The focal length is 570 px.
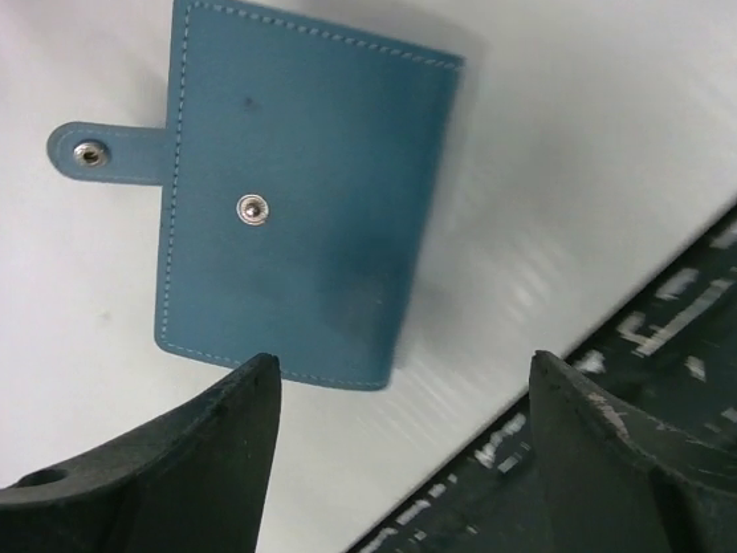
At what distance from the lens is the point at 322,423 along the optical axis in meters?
0.217

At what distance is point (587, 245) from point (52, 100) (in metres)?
0.213

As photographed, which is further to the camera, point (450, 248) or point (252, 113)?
point (450, 248)

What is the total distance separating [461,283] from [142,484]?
0.123 metres

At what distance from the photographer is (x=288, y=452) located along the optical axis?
229 millimetres

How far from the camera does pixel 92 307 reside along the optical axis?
259 millimetres

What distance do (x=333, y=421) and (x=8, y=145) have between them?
0.602 ft

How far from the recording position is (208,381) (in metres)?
0.239

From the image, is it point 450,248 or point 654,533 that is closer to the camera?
point 654,533

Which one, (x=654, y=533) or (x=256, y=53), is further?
(x=256, y=53)

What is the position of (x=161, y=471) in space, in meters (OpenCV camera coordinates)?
(-0.028, 0.026, 0.079)

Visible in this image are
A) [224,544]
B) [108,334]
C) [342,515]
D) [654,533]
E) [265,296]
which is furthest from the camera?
[108,334]

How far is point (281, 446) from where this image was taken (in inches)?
9.04

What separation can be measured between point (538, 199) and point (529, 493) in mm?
97

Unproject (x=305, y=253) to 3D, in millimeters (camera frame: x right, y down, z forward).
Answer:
(-17, -6, 163)

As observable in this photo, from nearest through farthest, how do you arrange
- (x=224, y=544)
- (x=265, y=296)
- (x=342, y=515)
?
1. (x=224, y=544)
2. (x=265, y=296)
3. (x=342, y=515)

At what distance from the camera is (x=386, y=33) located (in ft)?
0.558

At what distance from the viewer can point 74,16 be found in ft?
0.729

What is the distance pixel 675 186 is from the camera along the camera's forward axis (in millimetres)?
145

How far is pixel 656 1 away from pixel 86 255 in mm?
230

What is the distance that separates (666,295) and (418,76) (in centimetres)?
8.9

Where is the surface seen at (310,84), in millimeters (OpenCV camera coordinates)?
(-14, -48, 147)

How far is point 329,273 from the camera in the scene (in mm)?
165
